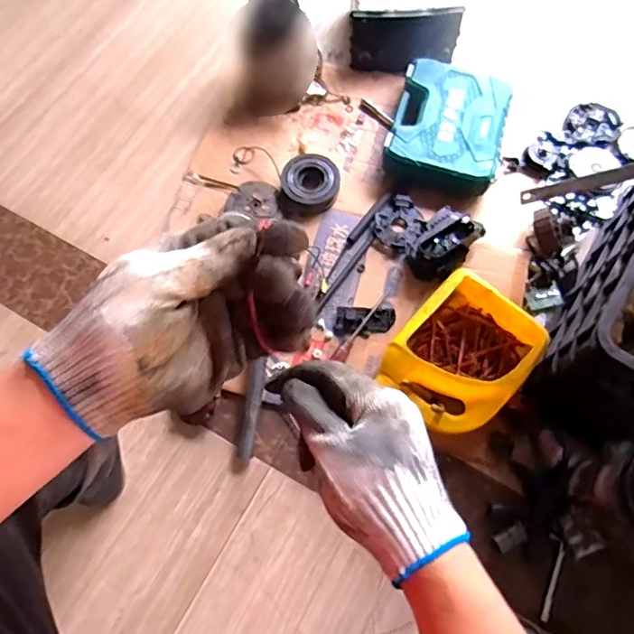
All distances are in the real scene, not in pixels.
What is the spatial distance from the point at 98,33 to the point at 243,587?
1169 millimetres

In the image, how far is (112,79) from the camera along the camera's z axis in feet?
3.648

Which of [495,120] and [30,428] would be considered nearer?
[30,428]

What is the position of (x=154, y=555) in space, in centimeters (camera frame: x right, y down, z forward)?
(-23.7, 34.9, 77.0)

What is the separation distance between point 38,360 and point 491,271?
0.770 m

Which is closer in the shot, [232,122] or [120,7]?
[232,122]

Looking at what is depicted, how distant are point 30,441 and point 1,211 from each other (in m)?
0.863

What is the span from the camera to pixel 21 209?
3.212 ft

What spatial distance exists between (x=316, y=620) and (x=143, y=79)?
3.495ft

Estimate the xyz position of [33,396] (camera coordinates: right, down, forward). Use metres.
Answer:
(-0.147, 0.041, 0.273)

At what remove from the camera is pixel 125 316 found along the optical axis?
262 millimetres

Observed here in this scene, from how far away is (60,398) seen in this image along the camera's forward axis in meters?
0.275

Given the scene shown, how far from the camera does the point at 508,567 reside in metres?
0.756

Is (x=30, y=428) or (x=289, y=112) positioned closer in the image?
(x=30, y=428)

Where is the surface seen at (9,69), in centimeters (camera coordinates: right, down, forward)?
(-65.7, -53.0, 112.5)

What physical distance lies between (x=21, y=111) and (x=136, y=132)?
255 mm

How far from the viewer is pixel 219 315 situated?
305mm

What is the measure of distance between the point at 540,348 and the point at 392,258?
290mm

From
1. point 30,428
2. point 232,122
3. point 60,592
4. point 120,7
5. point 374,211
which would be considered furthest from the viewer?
point 120,7

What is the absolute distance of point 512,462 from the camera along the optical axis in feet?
2.649

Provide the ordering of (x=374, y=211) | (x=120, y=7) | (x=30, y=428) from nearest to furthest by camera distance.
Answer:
(x=30, y=428) < (x=374, y=211) < (x=120, y=7)

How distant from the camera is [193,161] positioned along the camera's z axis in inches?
39.11

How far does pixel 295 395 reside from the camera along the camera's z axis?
33.0 centimetres
